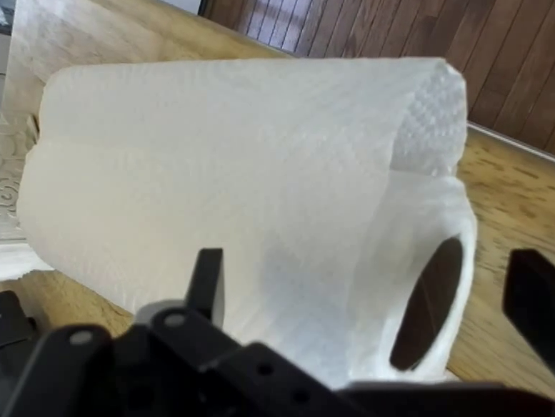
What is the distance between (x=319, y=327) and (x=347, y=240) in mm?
29

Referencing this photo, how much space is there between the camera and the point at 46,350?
10.3 centimetres

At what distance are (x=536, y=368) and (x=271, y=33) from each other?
1713mm

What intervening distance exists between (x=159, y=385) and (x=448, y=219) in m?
0.101

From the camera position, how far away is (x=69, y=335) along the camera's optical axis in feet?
0.349

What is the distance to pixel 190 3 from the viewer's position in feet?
6.622

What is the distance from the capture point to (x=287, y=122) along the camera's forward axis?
0.191 m

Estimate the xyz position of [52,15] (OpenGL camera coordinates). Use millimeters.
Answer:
(-216, 186, -498)

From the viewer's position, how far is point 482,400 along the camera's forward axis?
94 millimetres

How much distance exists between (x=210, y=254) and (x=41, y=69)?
1.492ft

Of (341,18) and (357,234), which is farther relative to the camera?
(341,18)

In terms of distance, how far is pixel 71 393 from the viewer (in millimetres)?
91

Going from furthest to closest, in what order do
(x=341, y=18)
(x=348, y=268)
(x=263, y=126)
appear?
1. (x=341, y=18)
2. (x=263, y=126)
3. (x=348, y=268)

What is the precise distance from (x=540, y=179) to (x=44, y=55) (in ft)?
1.568

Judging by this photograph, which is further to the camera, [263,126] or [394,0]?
[394,0]

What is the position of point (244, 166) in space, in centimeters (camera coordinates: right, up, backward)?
(-1.2, 1.6, -19.7)

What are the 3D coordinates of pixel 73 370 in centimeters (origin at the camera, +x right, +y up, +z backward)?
(-3.8, -3.0, -9.7)

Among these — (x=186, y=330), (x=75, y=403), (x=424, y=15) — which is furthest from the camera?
(x=424, y=15)

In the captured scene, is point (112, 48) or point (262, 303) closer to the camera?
point (262, 303)

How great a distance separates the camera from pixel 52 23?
49.8 centimetres

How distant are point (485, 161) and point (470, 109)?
115.8 cm

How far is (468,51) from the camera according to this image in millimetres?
1276

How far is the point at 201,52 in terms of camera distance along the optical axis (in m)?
0.336
